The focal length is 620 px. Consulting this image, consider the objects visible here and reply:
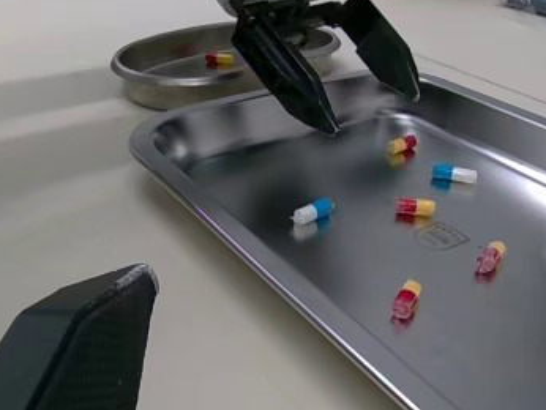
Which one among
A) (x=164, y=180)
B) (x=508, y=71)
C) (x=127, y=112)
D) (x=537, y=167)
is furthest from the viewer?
(x=508, y=71)

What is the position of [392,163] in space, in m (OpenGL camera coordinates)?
(0.067, 0.023, -0.348)

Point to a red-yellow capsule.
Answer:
[220, 62]

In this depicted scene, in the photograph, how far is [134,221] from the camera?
0.297m

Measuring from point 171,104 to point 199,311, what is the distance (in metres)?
0.212

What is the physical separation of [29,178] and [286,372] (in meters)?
0.200

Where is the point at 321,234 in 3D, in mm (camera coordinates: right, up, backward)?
(22, -14, -286)

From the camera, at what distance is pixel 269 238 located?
0.282m

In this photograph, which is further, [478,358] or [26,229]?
[26,229]

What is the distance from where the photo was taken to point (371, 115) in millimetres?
399

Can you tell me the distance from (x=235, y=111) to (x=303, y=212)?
0.318ft

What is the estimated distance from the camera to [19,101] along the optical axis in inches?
17.22

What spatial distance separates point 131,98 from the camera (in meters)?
0.435

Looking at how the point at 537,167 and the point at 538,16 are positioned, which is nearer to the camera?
the point at 537,167

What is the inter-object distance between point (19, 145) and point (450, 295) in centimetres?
26.6

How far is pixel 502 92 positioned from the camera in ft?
1.489

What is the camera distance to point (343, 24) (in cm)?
38.5

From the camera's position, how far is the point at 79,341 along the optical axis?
72 millimetres
